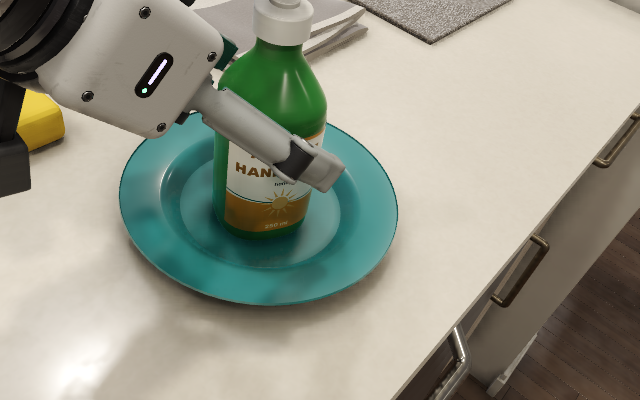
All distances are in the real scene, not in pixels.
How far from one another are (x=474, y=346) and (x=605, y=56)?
0.839m

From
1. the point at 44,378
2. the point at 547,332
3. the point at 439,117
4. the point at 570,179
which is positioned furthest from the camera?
the point at 547,332

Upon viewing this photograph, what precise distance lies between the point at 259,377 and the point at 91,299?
0.357 feet

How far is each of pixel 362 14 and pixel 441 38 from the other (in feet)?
0.312

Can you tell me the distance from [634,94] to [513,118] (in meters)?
0.179

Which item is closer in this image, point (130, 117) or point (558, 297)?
point (130, 117)

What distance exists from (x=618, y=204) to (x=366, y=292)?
2.416 feet

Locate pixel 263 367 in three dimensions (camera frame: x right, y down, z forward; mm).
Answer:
(-32, 94, 313)

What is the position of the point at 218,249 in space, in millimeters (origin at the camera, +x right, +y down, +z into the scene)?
(-66, 32, 360)

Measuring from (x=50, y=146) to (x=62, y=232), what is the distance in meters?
0.086

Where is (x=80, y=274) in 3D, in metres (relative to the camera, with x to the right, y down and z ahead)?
(-0.144, 0.045, 0.335)

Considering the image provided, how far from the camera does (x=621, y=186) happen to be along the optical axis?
911mm

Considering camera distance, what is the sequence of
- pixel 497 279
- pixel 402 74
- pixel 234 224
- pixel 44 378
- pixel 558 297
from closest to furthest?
1. pixel 44 378
2. pixel 234 224
3. pixel 402 74
4. pixel 497 279
5. pixel 558 297

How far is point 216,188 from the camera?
1.176 feet

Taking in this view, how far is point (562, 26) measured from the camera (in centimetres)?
70.5

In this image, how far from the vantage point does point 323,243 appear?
1.240 ft

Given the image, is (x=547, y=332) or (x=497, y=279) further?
(x=547, y=332)

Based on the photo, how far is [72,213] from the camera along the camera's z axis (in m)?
0.367

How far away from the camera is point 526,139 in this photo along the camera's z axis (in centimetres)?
51.5

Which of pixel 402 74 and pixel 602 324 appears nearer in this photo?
pixel 402 74

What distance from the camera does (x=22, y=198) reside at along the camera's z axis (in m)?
0.369

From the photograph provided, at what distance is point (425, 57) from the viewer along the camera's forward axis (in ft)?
1.940

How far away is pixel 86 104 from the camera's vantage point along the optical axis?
0.189 meters
